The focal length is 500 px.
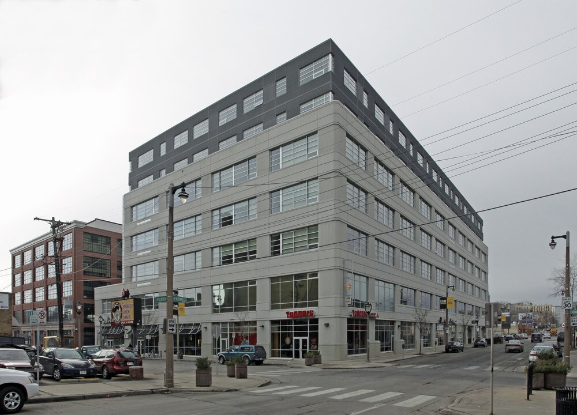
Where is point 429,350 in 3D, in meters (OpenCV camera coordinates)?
(17.88, 18.10, 63.34)

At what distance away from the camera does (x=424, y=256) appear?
217 ft

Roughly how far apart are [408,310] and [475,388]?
123 ft

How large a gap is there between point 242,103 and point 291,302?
22.7 m

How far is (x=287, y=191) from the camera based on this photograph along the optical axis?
4628cm

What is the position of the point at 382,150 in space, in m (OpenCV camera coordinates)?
(9.97, -6.07, 52.81)

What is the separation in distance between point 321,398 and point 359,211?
97.7ft

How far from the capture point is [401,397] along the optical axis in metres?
18.2

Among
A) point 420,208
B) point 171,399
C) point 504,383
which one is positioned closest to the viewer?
point 171,399

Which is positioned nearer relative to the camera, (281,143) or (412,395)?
(412,395)

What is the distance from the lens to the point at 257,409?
15.0 metres

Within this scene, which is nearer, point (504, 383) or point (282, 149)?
point (504, 383)

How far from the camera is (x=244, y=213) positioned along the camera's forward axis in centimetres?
5047

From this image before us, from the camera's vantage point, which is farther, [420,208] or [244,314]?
[420,208]

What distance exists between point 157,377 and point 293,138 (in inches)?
1034

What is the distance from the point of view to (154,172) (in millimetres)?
66625

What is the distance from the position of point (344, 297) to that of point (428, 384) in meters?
19.3

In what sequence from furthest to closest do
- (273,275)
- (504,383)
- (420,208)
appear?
(420,208)
(273,275)
(504,383)

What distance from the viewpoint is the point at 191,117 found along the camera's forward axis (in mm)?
61406

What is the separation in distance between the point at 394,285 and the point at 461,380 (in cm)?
2957

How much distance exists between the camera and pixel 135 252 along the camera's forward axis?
219 feet

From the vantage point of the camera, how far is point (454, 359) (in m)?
43.8

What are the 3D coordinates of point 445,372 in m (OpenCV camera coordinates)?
(9.69, 10.15, 30.80)
